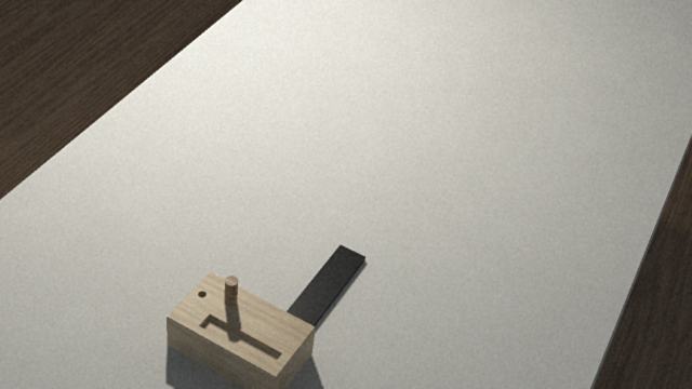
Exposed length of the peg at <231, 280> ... 0.9 inches
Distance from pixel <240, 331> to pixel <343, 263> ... 5.1 inches
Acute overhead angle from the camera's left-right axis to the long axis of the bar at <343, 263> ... 61 deg
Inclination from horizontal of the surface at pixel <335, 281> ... 0 deg
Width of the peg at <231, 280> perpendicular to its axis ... 0.4 inches
